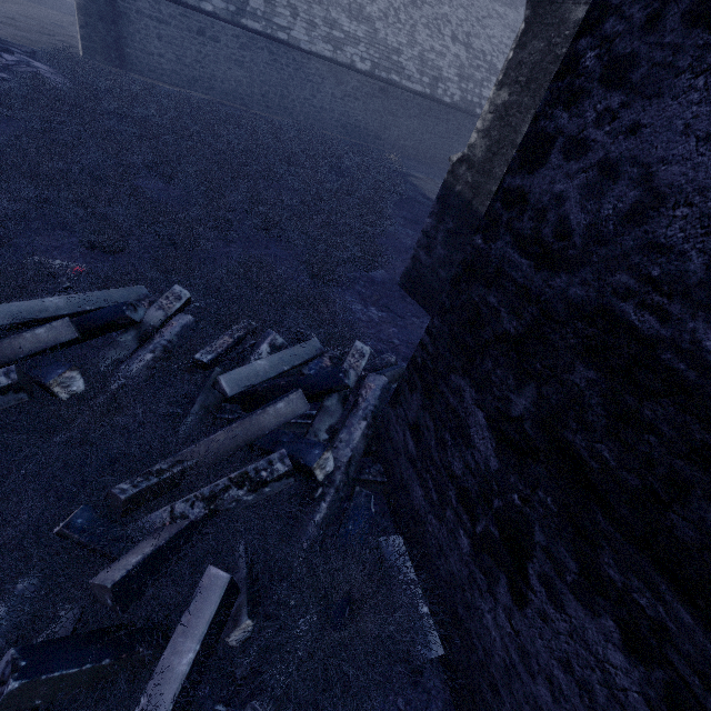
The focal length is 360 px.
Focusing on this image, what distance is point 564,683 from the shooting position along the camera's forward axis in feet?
5.02

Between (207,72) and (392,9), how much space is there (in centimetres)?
987

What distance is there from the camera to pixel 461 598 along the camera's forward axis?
217cm

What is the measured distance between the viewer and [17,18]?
674 inches

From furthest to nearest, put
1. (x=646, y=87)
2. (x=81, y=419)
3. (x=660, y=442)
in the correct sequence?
1. (x=81, y=419)
2. (x=646, y=87)
3. (x=660, y=442)

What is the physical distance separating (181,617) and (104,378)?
193 cm

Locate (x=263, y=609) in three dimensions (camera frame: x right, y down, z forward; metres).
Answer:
(-0.53, 1.47, 2.05)

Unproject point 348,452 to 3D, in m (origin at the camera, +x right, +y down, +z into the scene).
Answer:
(-0.06, 0.81, 2.98)

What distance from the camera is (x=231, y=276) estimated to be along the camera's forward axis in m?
4.61

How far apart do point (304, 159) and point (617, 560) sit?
11884mm

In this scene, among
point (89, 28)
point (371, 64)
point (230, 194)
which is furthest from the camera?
point (371, 64)

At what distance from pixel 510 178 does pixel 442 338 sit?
40.6 inches

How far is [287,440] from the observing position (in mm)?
2785

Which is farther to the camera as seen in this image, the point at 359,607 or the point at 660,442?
the point at 359,607

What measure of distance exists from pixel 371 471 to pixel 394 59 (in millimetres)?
21290

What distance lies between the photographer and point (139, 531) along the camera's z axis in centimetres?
205

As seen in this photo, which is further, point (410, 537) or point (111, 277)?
point (111, 277)

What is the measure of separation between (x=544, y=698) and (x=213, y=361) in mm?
3198

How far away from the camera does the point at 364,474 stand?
10.2 ft

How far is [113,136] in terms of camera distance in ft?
24.4

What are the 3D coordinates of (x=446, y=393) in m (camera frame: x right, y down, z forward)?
(0.61, 0.26, 2.40)

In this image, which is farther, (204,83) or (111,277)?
(204,83)

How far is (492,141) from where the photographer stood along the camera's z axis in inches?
187
